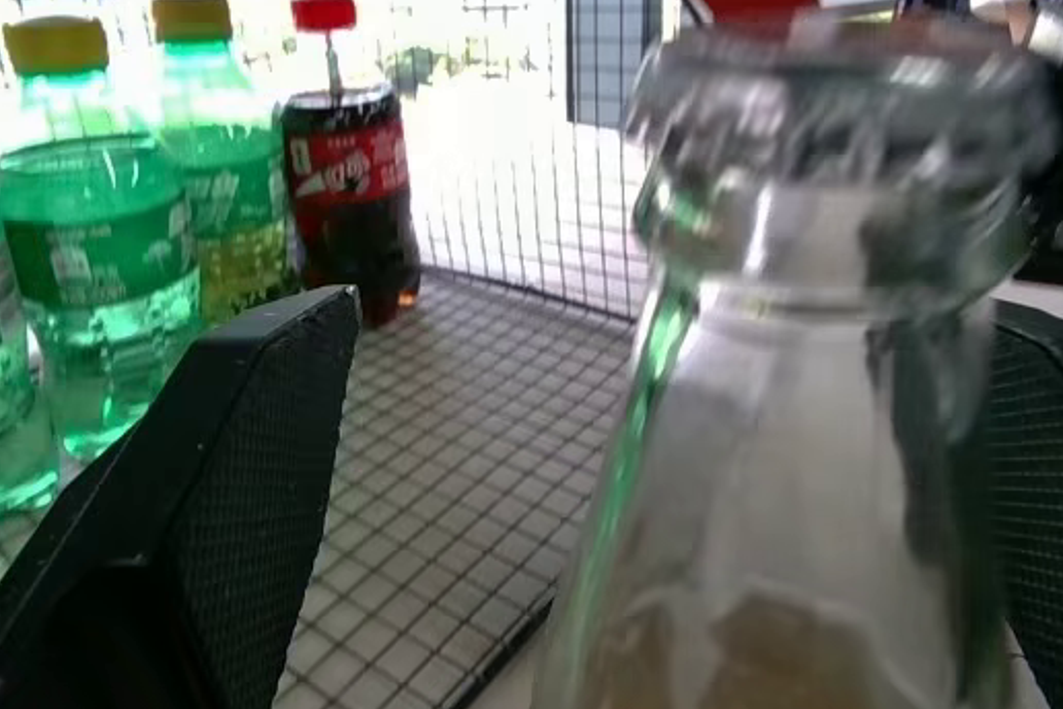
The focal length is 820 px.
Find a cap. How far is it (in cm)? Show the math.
Position in the image: (46, 46)
Endpoints: (54, 16), (57, 72)
Size in the image = √((57 − 54)² + (72 − 16)²) = 56 px
Physical size ≈ 1.8 cm
Depth = focal length × physical size / size in the image = 820 × 1.8 / 56 = 26.4 cm
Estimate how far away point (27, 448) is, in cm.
27.3
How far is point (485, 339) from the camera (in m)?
0.39
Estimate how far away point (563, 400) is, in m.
0.34
